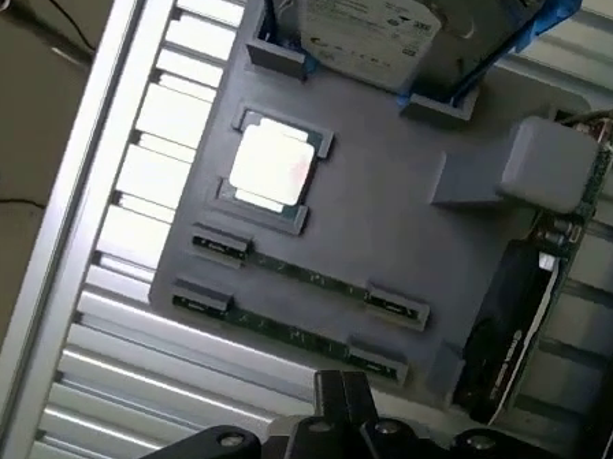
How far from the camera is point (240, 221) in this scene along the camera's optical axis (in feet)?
1.064

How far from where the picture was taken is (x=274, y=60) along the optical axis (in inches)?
11.86

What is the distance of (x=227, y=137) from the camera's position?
32.4 centimetres

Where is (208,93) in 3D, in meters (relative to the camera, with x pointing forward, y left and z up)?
(0.333, 0.061, 0.084)

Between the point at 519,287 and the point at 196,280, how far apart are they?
0.594 ft

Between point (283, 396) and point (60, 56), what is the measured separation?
3.537 ft

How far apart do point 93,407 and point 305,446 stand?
11.01 inches

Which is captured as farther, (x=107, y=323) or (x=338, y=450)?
(x=107, y=323)

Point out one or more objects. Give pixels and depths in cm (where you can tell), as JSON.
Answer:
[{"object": "slatted table", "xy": [136, 312], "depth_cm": 33.4}, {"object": "grey holder", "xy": [463, 161]}, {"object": "hard drive", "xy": [387, 15], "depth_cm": 22.3}, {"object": "upright green expansion card", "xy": [531, 297], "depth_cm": 25.5}, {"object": "processor", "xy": [272, 167], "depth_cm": 31.1}]

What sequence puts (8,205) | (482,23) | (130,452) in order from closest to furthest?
1. (482,23)
2. (130,452)
3. (8,205)

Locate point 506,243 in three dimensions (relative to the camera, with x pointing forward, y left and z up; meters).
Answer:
(0.327, -0.121, -0.009)

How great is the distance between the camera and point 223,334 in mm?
334

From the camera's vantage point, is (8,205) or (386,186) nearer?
(386,186)

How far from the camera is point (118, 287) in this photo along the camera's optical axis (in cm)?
33.3

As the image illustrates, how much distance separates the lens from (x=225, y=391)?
336mm

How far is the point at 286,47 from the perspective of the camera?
30.5 cm

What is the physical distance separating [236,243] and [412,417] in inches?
6.13

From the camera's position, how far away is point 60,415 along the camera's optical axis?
1.102 ft
